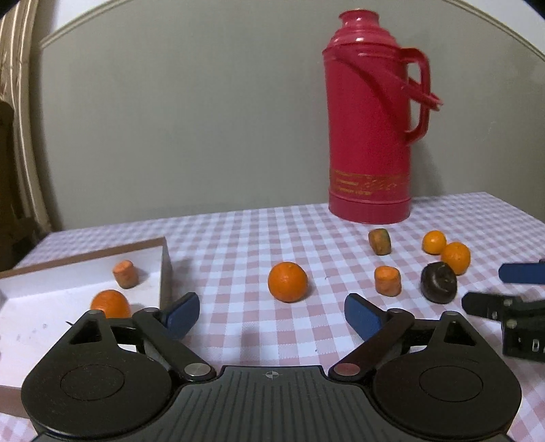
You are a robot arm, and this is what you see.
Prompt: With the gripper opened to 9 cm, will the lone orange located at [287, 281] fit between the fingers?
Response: yes

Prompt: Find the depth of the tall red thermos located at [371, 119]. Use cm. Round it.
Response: Looking through the camera, the tall red thermos located at [371, 119] is about 33 cm away.

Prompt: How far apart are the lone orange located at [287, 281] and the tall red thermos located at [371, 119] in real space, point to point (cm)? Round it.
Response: Taking depth into account, the lone orange located at [287, 281] and the tall red thermos located at [371, 119] are 27 cm apart.

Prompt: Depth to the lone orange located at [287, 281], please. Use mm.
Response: From the viewpoint of this photo, the lone orange located at [287, 281] is 230 mm away.

